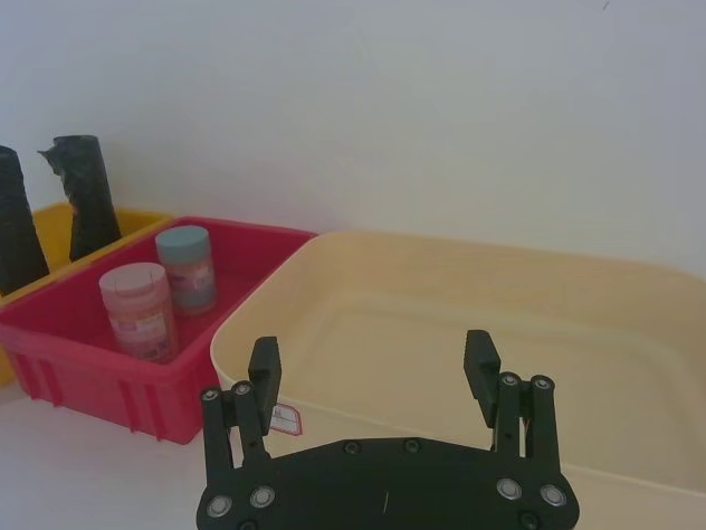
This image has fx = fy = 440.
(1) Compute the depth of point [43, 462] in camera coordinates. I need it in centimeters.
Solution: about 29.4 cm
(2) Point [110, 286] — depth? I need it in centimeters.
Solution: about 32.1 cm
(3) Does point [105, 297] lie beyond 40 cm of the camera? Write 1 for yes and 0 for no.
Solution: 0
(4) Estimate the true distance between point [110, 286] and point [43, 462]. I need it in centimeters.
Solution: about 12.4 cm
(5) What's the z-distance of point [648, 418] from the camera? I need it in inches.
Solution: about 12.1 in
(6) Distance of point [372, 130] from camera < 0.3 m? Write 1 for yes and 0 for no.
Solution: 0
